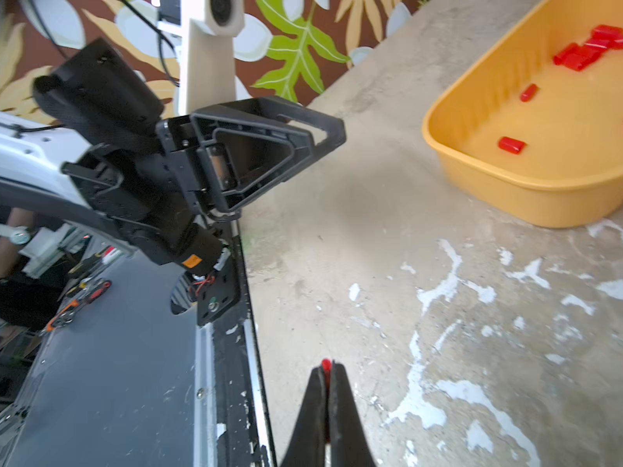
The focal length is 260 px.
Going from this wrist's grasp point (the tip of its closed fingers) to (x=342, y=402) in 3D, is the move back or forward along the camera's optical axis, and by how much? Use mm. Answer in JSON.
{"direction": "back", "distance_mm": 21}

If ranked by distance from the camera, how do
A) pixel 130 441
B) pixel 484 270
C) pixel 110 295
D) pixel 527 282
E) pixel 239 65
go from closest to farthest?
pixel 527 282, pixel 484 270, pixel 130 441, pixel 239 65, pixel 110 295

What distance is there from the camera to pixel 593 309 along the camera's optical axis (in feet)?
0.540

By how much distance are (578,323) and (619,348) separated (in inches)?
0.79

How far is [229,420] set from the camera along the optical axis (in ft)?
0.894

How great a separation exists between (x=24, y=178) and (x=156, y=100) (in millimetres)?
188

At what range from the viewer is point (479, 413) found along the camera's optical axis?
0.558ft

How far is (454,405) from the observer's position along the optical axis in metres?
0.180

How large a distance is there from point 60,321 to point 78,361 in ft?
0.597

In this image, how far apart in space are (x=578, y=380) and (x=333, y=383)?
0.176m

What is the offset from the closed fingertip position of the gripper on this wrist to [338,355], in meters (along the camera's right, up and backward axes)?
(0.021, -0.056, -0.151)

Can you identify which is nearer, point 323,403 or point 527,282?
point 323,403

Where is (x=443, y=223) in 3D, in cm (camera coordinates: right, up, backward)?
(13.4, 1.0, -25.8)

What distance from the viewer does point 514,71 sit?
0.887 ft

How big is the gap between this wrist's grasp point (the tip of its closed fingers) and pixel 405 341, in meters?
0.149

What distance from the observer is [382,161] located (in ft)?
1.167

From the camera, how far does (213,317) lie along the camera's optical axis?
1.197 feet

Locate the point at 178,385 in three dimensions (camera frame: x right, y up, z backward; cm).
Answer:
(-16.6, -17.7, -33.7)

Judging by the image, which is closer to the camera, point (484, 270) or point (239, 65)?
point (484, 270)

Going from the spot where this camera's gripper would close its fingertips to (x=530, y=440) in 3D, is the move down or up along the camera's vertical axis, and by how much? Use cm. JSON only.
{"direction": "down", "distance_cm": 6.6}

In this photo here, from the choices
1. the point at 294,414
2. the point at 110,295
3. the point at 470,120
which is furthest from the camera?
the point at 110,295

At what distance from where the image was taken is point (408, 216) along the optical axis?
0.936 ft

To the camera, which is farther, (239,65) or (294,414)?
(239,65)

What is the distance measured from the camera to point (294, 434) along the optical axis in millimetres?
66

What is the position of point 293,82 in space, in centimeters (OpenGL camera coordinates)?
(-3.9, 32.7, -61.0)

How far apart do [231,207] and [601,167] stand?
29.5 cm

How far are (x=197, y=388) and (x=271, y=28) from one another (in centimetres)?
60.7
